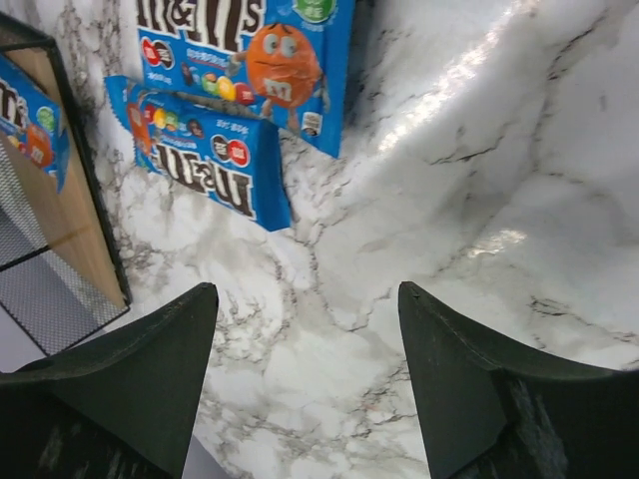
Are the gripper and the blue packet at pixel (267,55) aligned to within 4 cm?
no
how much further does the gripper need to advance to be level with the blue packet at pixel (267,55)
(Unit: centimetres)
7.2
